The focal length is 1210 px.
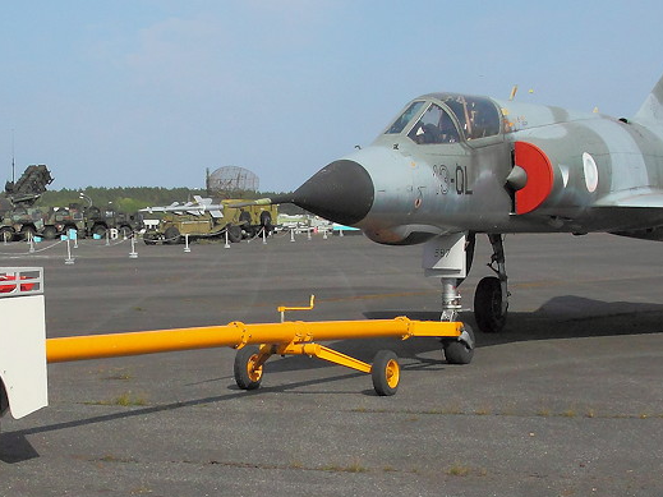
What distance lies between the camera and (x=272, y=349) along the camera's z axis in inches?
462

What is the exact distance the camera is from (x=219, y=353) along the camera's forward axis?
15.7 m

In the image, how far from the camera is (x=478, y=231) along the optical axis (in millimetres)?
14956

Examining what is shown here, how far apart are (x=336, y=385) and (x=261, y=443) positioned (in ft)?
11.7

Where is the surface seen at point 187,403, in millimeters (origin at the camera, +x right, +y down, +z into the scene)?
(-1393, 1497, 11547)

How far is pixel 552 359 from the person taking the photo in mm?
15001

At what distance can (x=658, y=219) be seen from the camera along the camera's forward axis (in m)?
18.2

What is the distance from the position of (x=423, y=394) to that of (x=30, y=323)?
5.00 metres

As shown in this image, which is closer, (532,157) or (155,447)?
(155,447)

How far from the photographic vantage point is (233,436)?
9.84 m

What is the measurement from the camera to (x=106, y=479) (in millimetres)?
8138

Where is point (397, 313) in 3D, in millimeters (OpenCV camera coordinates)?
(1099, 1110, 20654)

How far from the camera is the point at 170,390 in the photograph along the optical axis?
1238 cm

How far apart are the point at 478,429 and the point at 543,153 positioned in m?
5.80

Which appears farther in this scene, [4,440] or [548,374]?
[548,374]

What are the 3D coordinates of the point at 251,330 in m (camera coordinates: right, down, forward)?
(-0.74, 0.76, 11.12)

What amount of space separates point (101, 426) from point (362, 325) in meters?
3.20

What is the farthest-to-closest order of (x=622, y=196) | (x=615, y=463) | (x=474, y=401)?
1. (x=622, y=196)
2. (x=474, y=401)
3. (x=615, y=463)

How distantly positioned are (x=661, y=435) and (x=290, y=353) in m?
3.48

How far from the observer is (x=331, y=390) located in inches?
498

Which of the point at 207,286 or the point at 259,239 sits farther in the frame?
the point at 259,239

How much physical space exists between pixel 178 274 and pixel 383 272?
5669mm

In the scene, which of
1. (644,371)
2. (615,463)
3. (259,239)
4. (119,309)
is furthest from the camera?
(259,239)
